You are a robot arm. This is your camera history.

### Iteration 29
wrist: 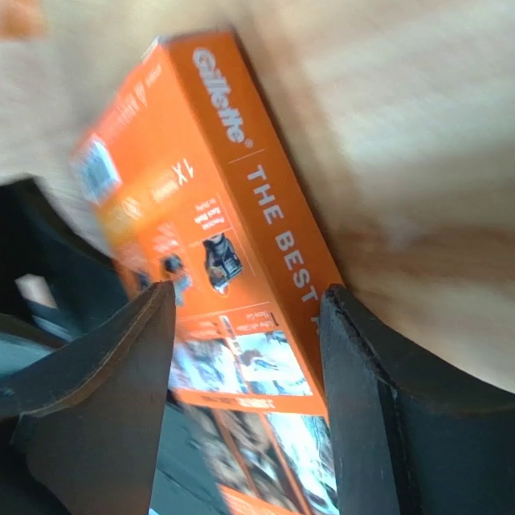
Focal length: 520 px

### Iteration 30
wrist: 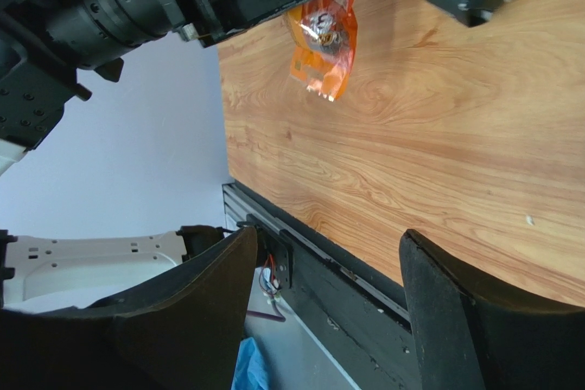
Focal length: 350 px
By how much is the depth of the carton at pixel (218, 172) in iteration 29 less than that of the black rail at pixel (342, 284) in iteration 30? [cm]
25.9 centimeters
